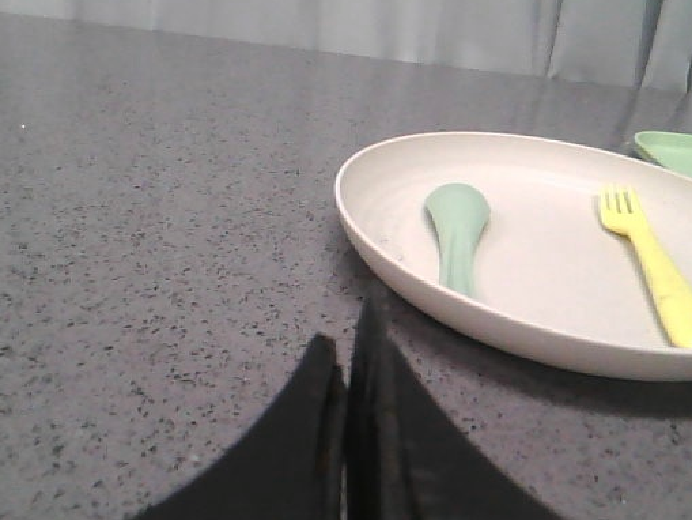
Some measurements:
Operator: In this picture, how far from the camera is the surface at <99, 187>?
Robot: around 362 millimeters
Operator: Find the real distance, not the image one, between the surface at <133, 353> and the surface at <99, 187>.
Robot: around 151 millimeters
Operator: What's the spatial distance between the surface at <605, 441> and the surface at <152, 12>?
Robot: around 663 millimeters
